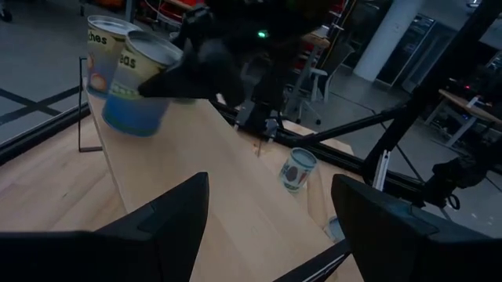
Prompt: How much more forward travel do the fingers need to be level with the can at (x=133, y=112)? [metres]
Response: 0.183 m

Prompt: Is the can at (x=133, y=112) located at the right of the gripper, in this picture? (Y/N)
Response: N

